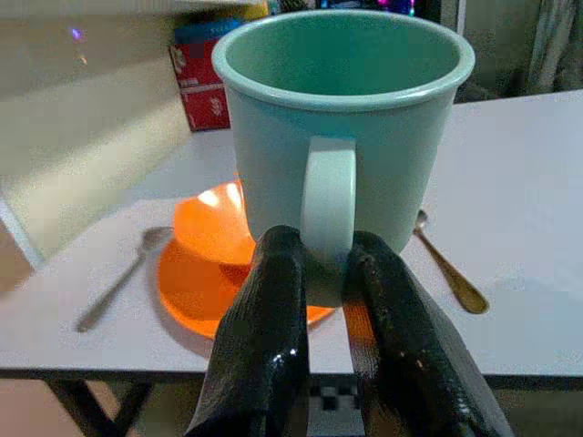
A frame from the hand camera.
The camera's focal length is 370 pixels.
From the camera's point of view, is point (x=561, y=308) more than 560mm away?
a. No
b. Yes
a
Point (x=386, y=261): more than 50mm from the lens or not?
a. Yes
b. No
a
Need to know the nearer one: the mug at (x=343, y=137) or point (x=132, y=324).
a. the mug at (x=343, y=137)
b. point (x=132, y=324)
a
